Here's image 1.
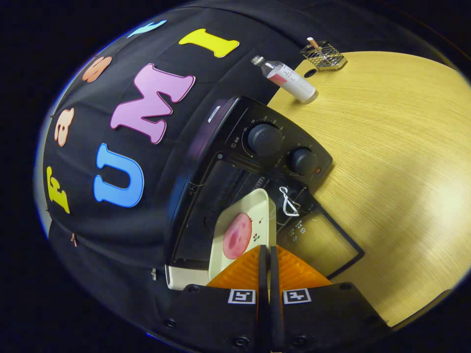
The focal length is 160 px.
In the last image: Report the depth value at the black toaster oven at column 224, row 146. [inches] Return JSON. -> {"result_in": 6.2}
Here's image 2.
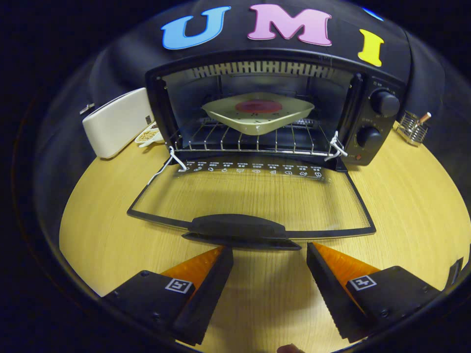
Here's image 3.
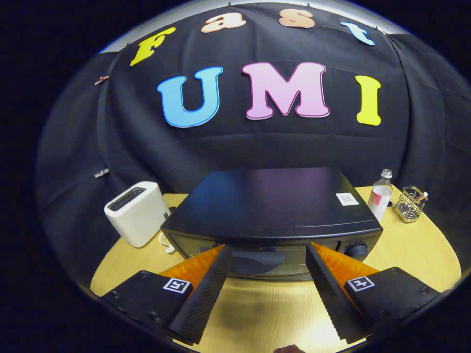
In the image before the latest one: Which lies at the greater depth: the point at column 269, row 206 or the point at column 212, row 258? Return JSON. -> {"result": "point at column 269, row 206"}
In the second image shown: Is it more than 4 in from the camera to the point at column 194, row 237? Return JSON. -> {"result": true}
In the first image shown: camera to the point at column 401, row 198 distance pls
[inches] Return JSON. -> {"result_in": 4.6}
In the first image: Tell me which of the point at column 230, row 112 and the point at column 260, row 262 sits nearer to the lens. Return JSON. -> {"result": "point at column 260, row 262"}
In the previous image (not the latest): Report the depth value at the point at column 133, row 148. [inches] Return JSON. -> {"result_in": 15.3}
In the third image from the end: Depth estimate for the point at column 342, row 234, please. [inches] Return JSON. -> {"result_in": 7.0}
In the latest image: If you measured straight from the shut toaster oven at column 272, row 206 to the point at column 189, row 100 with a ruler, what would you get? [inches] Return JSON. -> {"result_in": 27.8}
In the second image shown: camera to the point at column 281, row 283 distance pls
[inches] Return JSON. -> {"result_in": 4.6}
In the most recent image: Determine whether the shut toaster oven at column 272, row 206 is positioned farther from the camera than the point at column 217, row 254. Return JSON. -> {"result": true}
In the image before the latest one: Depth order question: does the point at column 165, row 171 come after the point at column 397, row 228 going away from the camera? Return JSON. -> {"result": true}
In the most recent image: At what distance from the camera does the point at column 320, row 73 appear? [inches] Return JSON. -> {"result_in": 20.2}
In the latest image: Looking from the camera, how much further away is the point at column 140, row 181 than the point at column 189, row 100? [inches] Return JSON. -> {"result_in": 7.3}
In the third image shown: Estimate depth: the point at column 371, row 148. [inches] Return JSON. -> {"result_in": 23.7}
